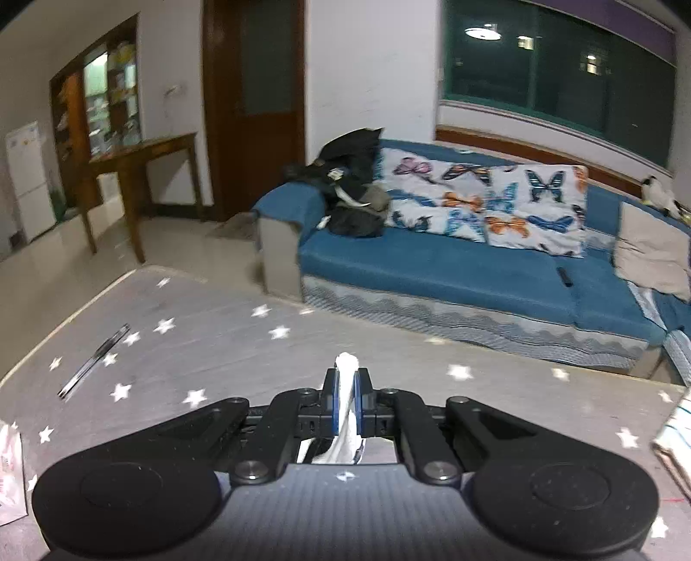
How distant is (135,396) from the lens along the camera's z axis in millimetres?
286

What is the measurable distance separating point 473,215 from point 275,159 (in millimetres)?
1390

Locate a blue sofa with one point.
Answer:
(454, 268)

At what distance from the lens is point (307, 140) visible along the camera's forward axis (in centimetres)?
184.7

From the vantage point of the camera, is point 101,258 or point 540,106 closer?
point 540,106

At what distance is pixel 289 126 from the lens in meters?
1.885

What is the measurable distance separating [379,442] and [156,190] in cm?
300.5

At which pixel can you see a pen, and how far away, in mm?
(93, 360), 317 mm

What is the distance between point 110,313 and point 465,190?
1.521 meters

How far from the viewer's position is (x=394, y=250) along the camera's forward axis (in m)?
1.268

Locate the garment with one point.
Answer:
(347, 367)

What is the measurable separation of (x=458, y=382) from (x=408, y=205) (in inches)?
50.43

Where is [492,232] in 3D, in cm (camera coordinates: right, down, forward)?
(69.3, -31.5, 138.8)

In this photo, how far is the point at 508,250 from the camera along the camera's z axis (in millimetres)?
1324

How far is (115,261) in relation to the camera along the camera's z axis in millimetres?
1936

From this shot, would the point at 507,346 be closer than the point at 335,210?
Yes

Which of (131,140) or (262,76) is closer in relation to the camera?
(262,76)

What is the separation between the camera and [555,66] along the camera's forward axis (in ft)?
4.859

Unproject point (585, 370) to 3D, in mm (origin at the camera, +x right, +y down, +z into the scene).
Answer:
(307, 92, 321)

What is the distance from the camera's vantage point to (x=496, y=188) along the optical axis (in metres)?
1.397
